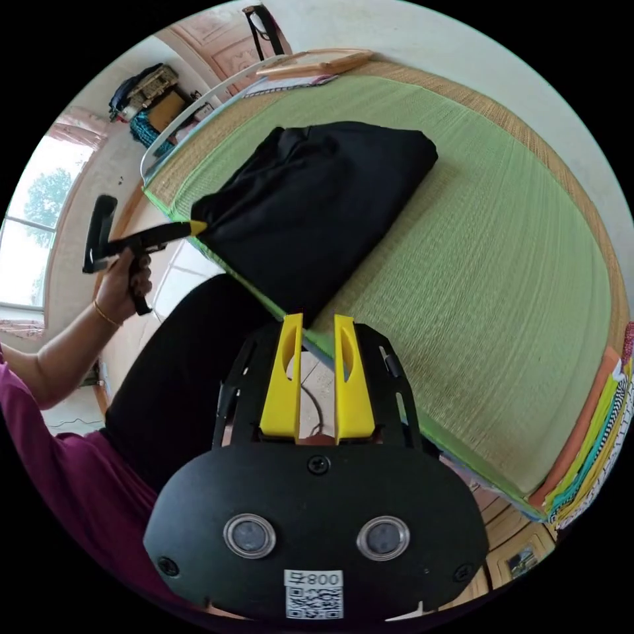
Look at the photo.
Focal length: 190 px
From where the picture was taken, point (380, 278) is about 10.1in away.
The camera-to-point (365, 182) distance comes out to 9.6in.
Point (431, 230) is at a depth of 9.6in.
